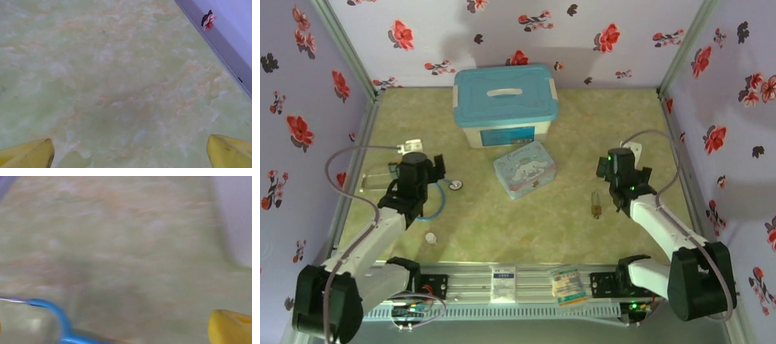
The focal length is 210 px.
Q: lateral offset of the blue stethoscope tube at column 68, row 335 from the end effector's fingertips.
Best guess: 37 mm to the left.
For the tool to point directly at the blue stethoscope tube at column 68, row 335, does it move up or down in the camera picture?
Camera frame says down.
